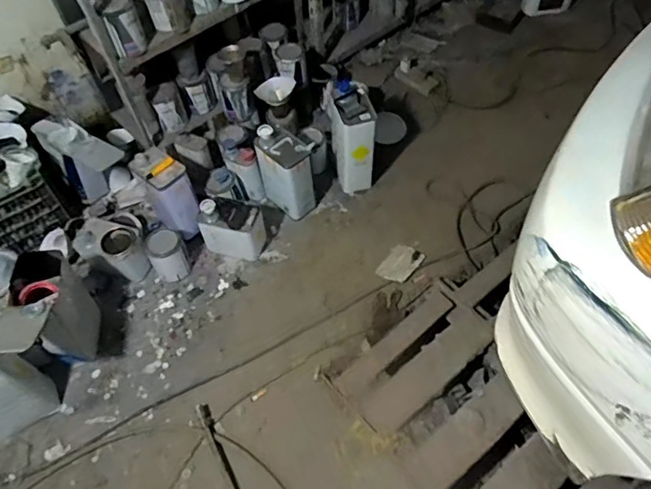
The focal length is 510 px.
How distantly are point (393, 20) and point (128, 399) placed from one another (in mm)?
1779

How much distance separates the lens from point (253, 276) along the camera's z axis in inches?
63.85

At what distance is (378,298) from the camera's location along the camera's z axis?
1541mm

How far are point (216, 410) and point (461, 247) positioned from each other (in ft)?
2.891

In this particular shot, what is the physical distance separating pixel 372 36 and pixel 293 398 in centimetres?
156.6

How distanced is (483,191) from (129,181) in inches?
50.40

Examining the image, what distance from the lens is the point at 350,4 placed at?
2.116 meters

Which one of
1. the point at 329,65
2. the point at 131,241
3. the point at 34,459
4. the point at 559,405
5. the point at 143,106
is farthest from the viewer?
the point at 329,65

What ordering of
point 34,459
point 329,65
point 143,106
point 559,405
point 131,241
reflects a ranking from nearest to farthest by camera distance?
point 559,405, point 34,459, point 131,241, point 143,106, point 329,65

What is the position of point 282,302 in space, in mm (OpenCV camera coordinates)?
(-132, 177, 1554)

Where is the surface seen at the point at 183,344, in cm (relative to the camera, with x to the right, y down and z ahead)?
(-41.2, 29.0, 147.9)

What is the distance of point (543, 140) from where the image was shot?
73.70 inches

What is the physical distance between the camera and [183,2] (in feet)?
5.088

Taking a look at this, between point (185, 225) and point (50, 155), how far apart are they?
1.605 feet

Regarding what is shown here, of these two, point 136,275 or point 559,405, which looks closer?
point 559,405

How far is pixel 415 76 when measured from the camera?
2.125 meters

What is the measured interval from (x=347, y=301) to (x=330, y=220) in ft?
1.085

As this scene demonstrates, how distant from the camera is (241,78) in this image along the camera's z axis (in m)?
1.793

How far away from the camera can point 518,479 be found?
1.253m

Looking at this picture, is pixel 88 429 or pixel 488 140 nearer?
pixel 88 429

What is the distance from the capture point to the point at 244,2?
167.6 centimetres

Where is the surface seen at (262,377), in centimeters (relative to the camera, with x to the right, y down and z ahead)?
(-17.6, 36.8, 141.0)

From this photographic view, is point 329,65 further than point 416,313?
Yes
